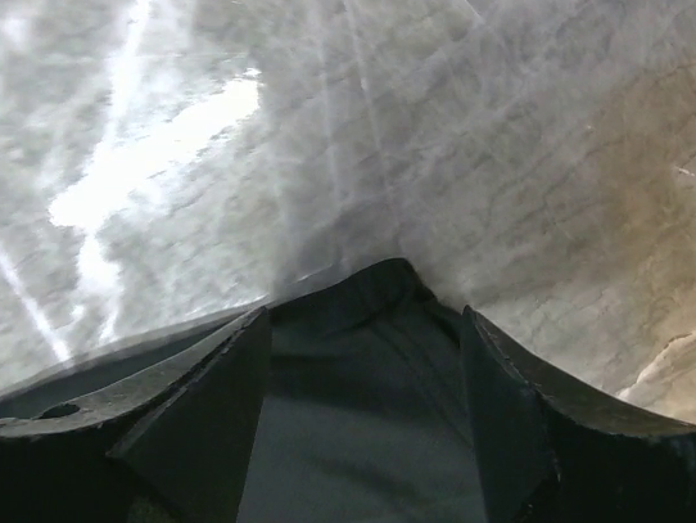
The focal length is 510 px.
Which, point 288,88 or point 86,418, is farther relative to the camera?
point 288,88

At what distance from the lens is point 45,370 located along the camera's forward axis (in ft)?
0.58

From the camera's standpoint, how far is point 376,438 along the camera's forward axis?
0.18 meters

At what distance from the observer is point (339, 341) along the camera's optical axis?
163mm

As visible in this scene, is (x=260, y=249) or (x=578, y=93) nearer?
(x=578, y=93)

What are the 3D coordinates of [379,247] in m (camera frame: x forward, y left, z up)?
(0.149, -0.009, 0.004)

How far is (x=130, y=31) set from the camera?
128mm

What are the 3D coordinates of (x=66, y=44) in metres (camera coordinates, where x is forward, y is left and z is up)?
(0.131, 0.071, 0.055)

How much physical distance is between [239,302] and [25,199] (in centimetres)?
6.7

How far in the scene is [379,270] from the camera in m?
0.15

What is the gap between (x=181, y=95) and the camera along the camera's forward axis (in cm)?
13.4

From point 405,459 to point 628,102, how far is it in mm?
138

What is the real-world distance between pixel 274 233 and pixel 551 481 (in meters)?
0.10

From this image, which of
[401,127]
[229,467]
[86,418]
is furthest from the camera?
[401,127]

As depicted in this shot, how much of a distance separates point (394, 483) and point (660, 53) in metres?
0.16

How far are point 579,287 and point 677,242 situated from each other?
3.1 centimetres

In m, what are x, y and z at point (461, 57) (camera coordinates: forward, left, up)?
(0.125, -0.029, 0.052)

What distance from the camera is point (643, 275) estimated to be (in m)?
0.15

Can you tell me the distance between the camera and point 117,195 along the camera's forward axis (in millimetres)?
147

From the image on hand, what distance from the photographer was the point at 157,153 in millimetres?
141

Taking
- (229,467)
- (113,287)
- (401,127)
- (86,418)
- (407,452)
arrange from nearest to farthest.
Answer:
(86,418) < (229,467) < (401,127) < (113,287) < (407,452)

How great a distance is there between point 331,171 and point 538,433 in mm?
90
